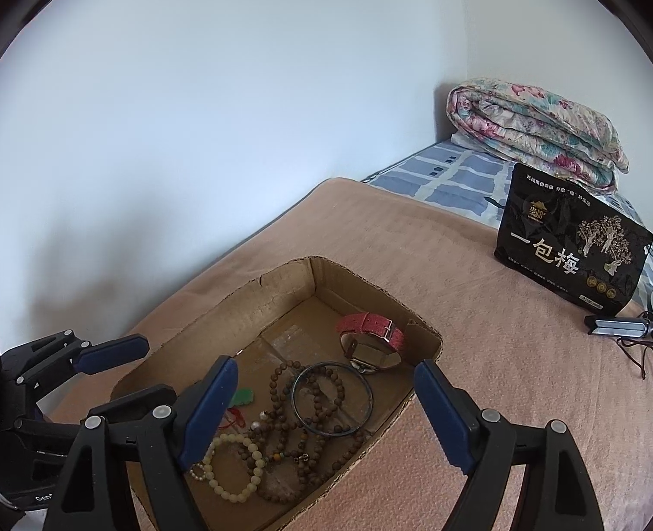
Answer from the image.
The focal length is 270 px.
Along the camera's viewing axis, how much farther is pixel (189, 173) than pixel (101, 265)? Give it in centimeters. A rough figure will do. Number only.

6

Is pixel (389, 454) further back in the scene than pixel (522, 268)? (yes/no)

No

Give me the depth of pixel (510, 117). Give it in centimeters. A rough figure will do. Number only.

65

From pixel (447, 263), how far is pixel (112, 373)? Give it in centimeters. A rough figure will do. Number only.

48

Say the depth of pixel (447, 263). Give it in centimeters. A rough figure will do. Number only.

34

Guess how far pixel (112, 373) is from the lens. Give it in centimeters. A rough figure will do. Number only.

24

